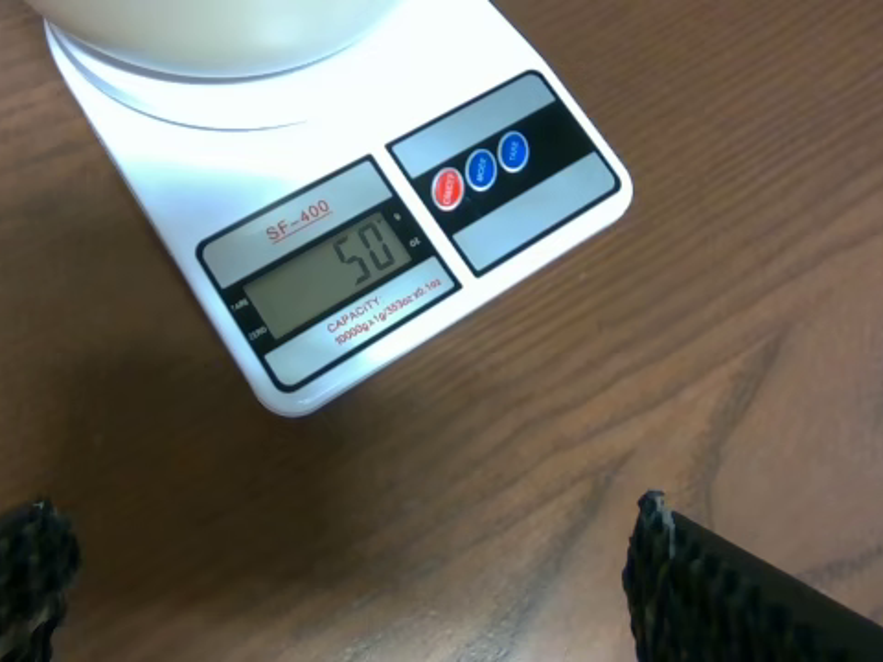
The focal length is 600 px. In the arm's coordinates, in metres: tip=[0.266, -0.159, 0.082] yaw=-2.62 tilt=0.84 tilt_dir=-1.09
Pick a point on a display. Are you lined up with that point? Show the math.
Display: pixel (348, 263)
Spot straight below the gripper: (336, 557)
Offset right in the picture ≈ 0.001 m
Offset up in the picture ≈ 0.087 m
Picture right, in the arm's axes = (cos(yaw), sin(yaw)) = (cos(-2.62), sin(-2.62)) = (-0.867, -0.498)
Picture up, in the arm's axes = (-sin(yaw), cos(yaw)) = (0.498, -0.867)
Move = offset right · picture right + offset up · picture up = 0.001 · (-0.867, -0.498) + 0.087 · (0.498, -0.867) = (0.042, -0.076) m
New position = tip + move = (0.266, -0.159) + (0.042, -0.076) = (0.308, -0.235) m
Distance to move = √(0.042² + (-0.076)²) = 0.087 m
Lined up (within 0.02 m)? 0.087 ≥ 0.02, so no
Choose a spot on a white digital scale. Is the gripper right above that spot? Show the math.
White digital scale: pixel (365, 184)
Spot straight below the gripper: (336, 557)
Offset right in the picture ≈ 0.006 m
Offset up in the picture ≈ 0.114 m
Picture right, in the arm's axes = (cos(yaw), sin(yaw)) = (cos(-2.62), sin(-2.62)) = (-0.867, -0.498)
Picture up, in the arm's axes = (-sin(yaw), cos(yaw)) = (0.498, -0.867)
Move = offset right · picture right + offset up · picture up = 0.006 · (-0.867, -0.498) + 0.114 · (0.498, -0.867) = (0.052, -0.102) m
New position = tip + move = (0.266, -0.159) + (0.052, -0.102) = (0.318, -0.261) m
Distance to move = √(0.052² + (-0.102)²) = 0.114 m
Lined up (within 0.02 m)? 0.114 ≥ 0.02, so no
